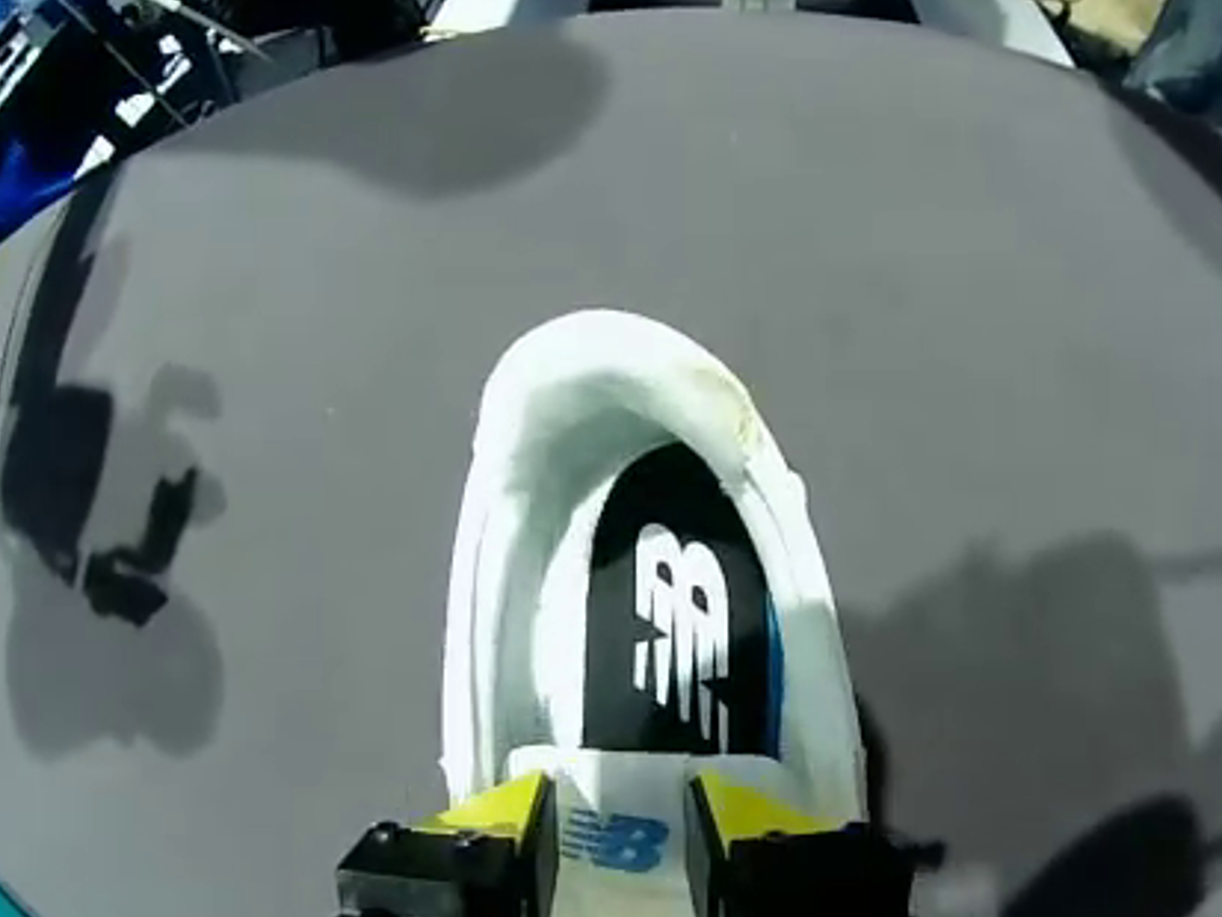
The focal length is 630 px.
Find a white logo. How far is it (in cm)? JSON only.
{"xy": [682, 596], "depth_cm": 15.8}
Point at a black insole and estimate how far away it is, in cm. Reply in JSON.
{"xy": [682, 655], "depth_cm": 15.7}
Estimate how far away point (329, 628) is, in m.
0.219
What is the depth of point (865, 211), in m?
0.222
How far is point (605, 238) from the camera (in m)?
0.232
